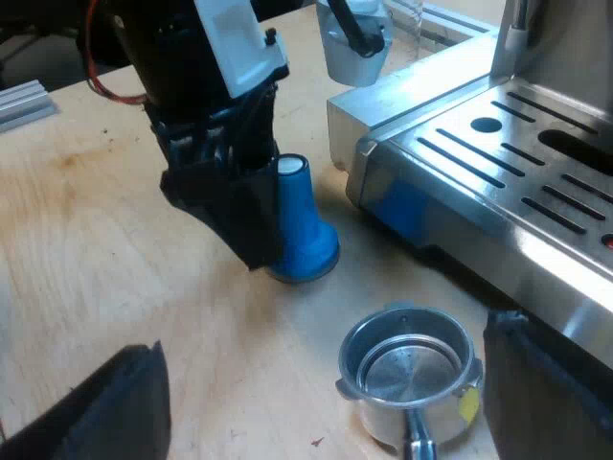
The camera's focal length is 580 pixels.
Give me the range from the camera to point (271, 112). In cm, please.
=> 27.5
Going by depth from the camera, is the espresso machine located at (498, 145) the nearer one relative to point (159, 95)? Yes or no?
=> No
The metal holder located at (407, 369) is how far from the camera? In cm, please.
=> 27.5
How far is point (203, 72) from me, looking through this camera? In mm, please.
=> 244
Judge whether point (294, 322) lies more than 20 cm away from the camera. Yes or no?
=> Yes
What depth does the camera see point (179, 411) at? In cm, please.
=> 29.3
